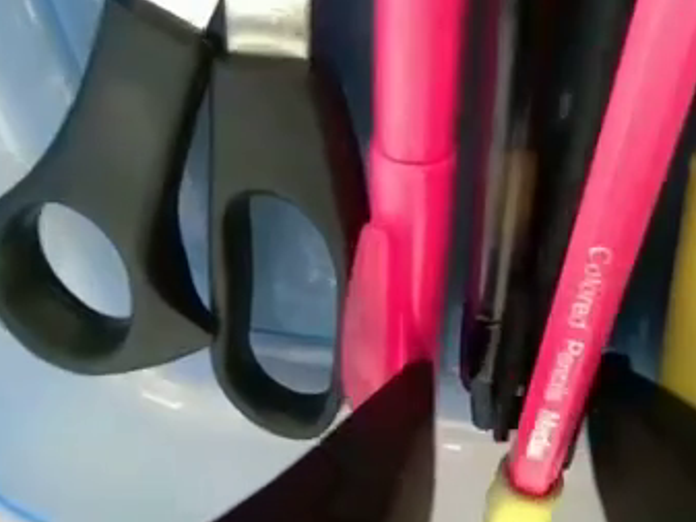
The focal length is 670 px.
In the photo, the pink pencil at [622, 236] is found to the right of the gripper.
